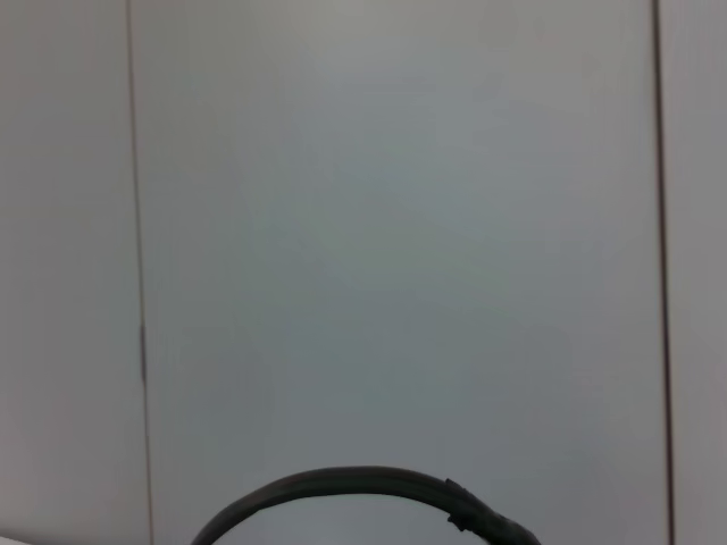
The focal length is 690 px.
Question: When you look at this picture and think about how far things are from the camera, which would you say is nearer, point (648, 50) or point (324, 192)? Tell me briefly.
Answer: Point (648, 50), I think.

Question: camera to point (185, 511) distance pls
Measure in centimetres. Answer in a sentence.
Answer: It's about 55.0 centimeters away.

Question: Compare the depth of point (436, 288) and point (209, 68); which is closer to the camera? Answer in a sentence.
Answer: Point (436, 288) is nearer the lens.

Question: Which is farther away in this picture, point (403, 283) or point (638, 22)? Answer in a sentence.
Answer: The more distant is point (403, 283).

